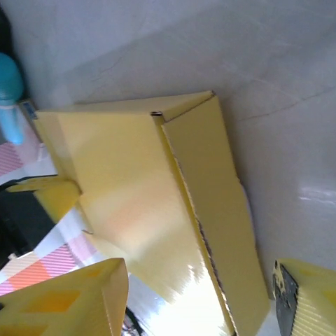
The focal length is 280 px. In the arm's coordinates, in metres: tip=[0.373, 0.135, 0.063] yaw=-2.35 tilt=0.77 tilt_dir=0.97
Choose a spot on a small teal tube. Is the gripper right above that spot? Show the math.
Small teal tube: at (2, 87)
Going straight down, the gripper lands at: (279, 199)
Error right in the picture ~ -0.328 m
Error up in the picture ~ -0.008 m, ignoring height (the point only appears above the landing spot because of the viewpoint)
Picture right, in the arm's axes = (cos(yaw), sin(yaw)) = (cos(-2.35), sin(-2.35)) = (-0.703, -0.711)
Picture up, in the arm's axes = (-sin(yaw), cos(yaw)) = (0.711, -0.703)
Move = error right * picture right + error up * picture up = -0.328 * (-0.703, -0.711) + (-0.008) * (0.711, -0.703) = (0.225, 0.239) m
Goal = tip + move = (0.373, 0.135) + (0.225, 0.239) = (0.598, 0.374) m
Distance to move = sqrt(0.225**2 + 0.239**2) = 0.328 m
Lined up (within 0.02 m)? 0.328 >= 0.02, so no
